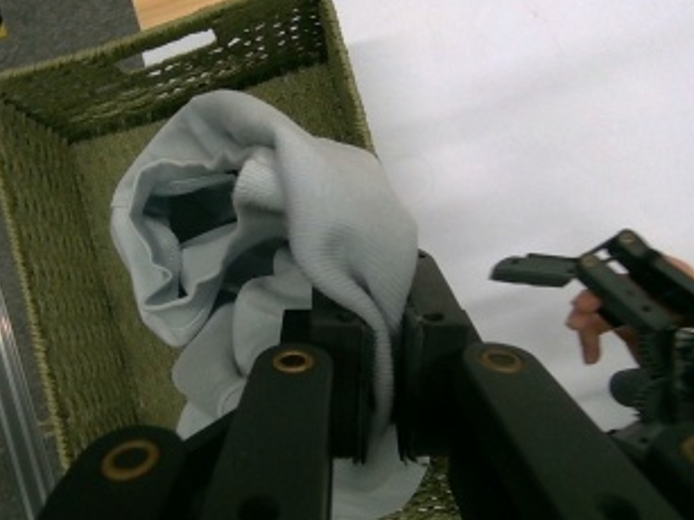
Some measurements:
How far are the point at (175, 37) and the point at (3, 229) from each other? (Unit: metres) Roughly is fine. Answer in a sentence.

A straight line from the point at (175, 37) to the point at (3, 229) would be 1.01 metres long.

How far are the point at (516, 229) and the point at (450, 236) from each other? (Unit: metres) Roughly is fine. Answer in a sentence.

A straight line from the point at (516, 229) to the point at (450, 236) would be 0.06 metres long.

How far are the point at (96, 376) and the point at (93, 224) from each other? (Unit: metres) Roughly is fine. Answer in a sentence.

A straight line from the point at (96, 376) to the point at (93, 224) would be 0.14 metres long.

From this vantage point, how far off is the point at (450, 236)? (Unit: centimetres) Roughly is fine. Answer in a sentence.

The point at (450, 236) lies at roughly 43 centimetres from the camera.

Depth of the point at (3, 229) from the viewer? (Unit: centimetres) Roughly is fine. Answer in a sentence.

The z-distance from the camera to the point at (3, 229) is 108 centimetres.

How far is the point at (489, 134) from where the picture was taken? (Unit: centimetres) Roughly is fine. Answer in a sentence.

The camera is separated from the point at (489, 134) by 44 centimetres.

